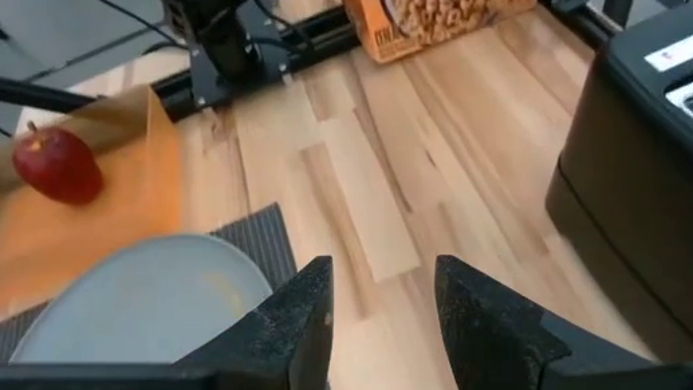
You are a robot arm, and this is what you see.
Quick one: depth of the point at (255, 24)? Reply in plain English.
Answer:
Its depth is about 58.1cm.
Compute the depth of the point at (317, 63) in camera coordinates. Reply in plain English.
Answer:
55.2cm.
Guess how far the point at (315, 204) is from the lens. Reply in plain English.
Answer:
Around 42.8cm.
